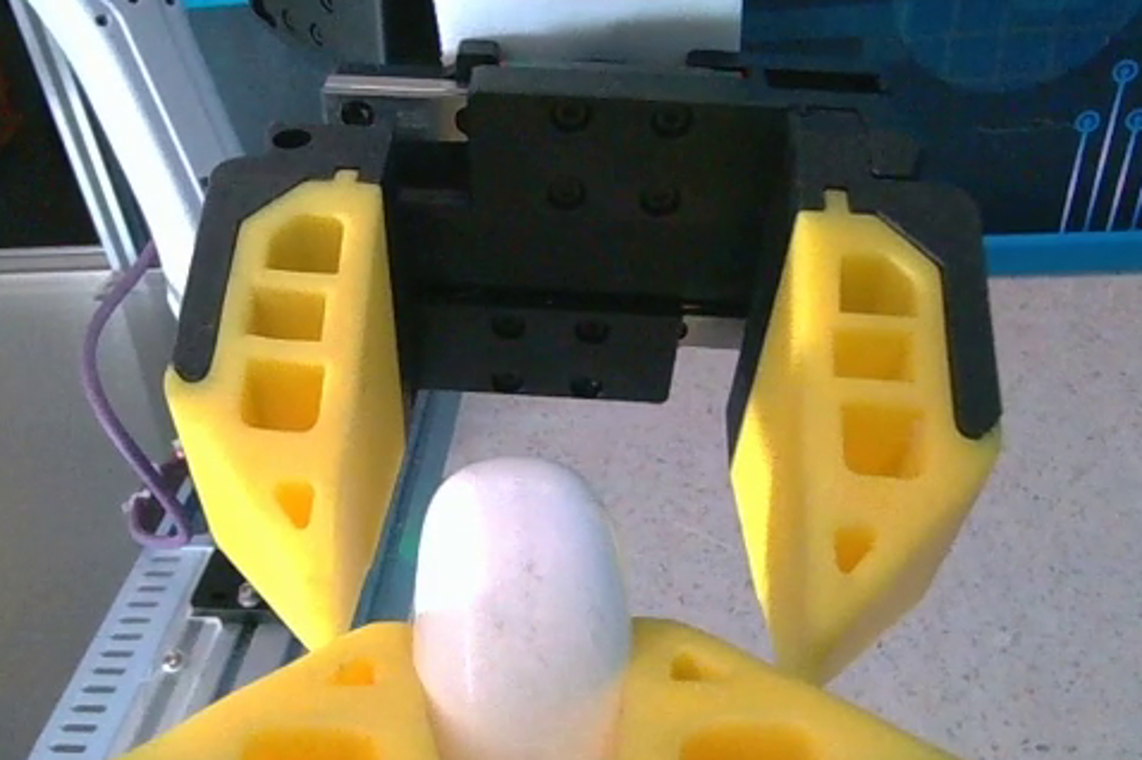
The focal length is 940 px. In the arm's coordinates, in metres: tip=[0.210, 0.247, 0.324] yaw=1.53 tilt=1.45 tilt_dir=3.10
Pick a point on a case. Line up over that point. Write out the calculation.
Case: at (514, 610)
Going straight down, the gripper lands at: (531, 679)
Offset right in the picture ≈ -0.001 m
Offset up in the picture ≈ -0.006 m, after correcting for the viewing angle (in raw pixels, the point is above the landing spot)
Picture right, in the arm's axes = (cos(yaw), sin(yaw)) = (cos(1.53), sin(1.53)) = (0.041, 0.999)
Picture up, in the arm's axes = (-sin(yaw), cos(yaw)) = (-0.999, 0.041)
Move = offset right * picture right + offset up * picture up = -0.001 * (0.041, 0.999) + (-0.006) * (-0.999, 0.041) = (0.006, -0.001) m
New position = tip + move = (0.210, 0.247) + (0.006, -0.001) = (0.216, 0.246) m
Length of the move = sqrt(0.006^2 + (-0.001)^2) = 0.006 m
Lined up to begin with (within 0.02 m)? 0.006 < 0.02, so yes
